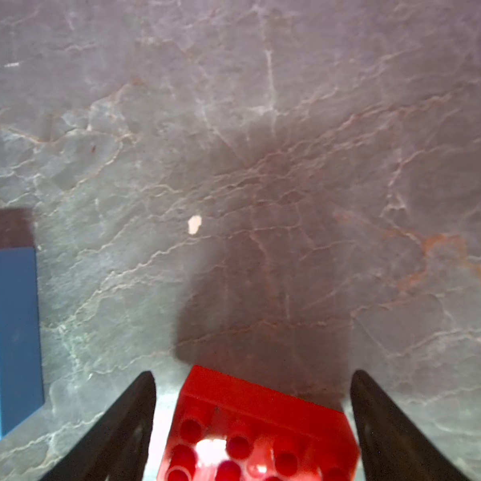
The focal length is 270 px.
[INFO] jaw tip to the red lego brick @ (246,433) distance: 0.5 in
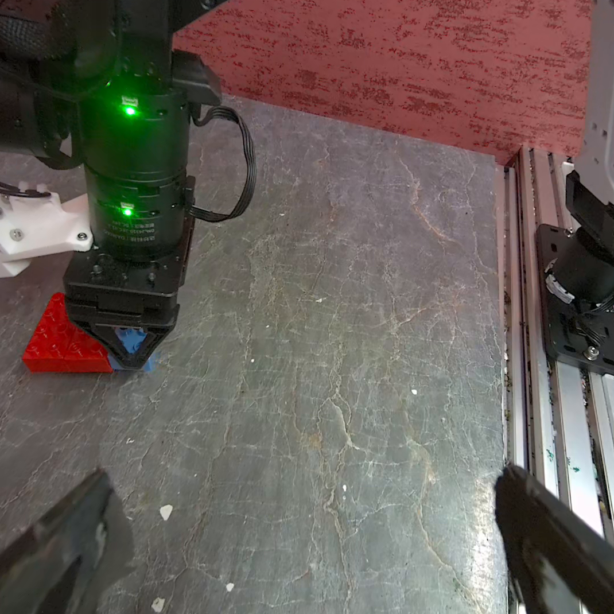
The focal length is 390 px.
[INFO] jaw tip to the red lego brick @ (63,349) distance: 11.5 in
